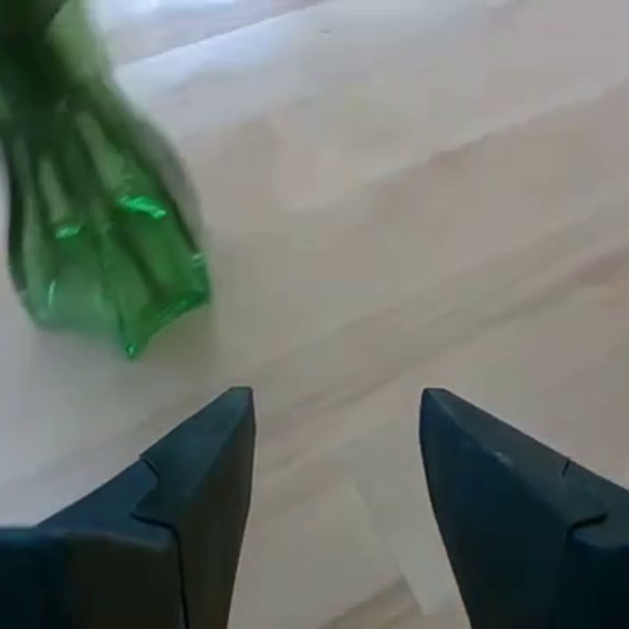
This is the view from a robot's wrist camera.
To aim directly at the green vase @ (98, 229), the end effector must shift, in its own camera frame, up.
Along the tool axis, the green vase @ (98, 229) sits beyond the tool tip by 2 in.
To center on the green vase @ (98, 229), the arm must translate left.
